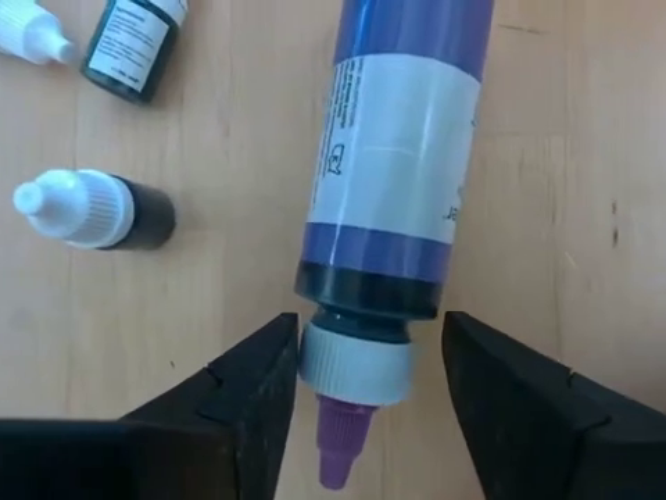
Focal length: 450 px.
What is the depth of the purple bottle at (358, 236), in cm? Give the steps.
Physical size ≈ 3.0 cm
Endpoints: (306, 227), (449, 252)
Size in the image = sqrt((449 - 306)^2 + (252 - 227)^2) = 145 px
Depth = focal length * physical size / size in the image = 450 * 3.0 / 145 = 9.3 cm
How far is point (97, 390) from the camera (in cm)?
12.9
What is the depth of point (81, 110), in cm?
13.1
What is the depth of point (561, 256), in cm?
12.1
